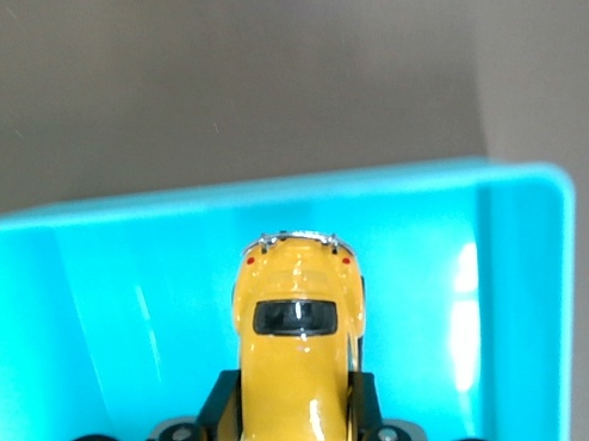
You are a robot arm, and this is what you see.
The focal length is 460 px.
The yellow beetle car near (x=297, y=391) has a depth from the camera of 13.8 cm.
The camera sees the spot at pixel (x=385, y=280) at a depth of 30.5 cm.
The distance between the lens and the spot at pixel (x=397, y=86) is 27.1 cm.
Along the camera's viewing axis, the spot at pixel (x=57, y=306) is 33.3 cm out.
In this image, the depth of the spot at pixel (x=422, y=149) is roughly 27.9 cm.
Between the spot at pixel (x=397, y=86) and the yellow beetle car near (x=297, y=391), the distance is 19.7 cm.
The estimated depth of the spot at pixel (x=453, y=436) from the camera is 32.9 cm.
